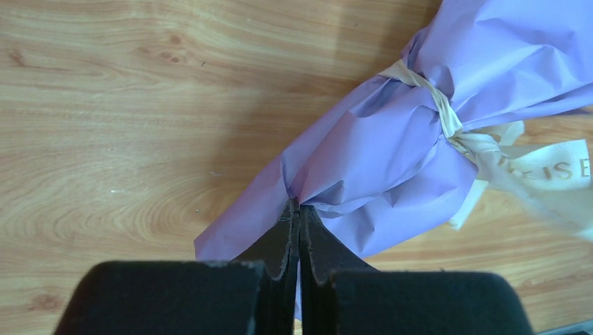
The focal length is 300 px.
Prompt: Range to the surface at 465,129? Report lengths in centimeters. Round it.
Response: It's about 16 centimeters away.

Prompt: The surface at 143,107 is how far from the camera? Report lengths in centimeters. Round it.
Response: 18 centimeters, roughly.

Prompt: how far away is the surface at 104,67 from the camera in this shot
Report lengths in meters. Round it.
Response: It's roughly 0.17 meters from the lens.

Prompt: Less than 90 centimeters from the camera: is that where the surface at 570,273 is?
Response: yes

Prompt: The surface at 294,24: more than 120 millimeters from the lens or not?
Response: yes

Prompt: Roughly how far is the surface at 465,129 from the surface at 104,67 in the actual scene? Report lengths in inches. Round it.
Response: Close to 8 inches.

